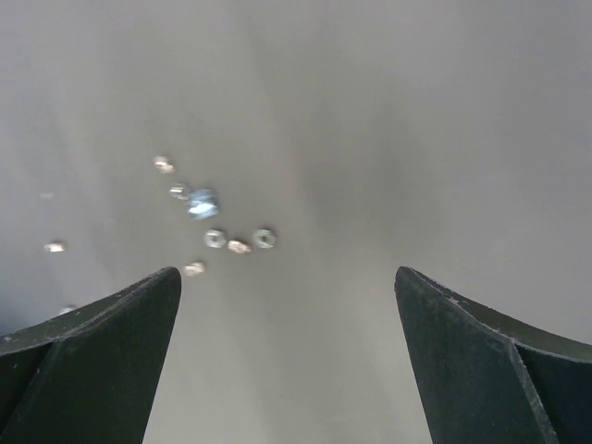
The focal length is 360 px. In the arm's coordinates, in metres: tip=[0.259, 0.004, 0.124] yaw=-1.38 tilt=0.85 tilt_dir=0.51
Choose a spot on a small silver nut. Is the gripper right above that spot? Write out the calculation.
Small silver nut: at (215, 238)
Spot straight below the gripper: (343, 242)
Offset right in the image: about -0.102 m
Offset up in the image: about -0.001 m
Image right, in the arm's axes = (cos(yaw), sin(yaw)) = (cos(-1.38), sin(-1.38)) = (0.190, -0.982)
Image up, in the arm's axes = (-sin(yaw), cos(yaw)) = (0.982, 0.190)
Move = offset right * image right + offset up * image up = -0.102 * (0.190, -0.982) + (-0.001) * (0.982, 0.190) = (-0.020, 0.100) m
Goal = tip + move = (0.259, 0.004) + (-0.020, 0.100) = (0.239, 0.104) m
Distance to move = sqrt((-0.020)^2 + 0.100^2) = 0.102 m
Lined up (within 0.02 m)? 0.102 >= 0.02, so no
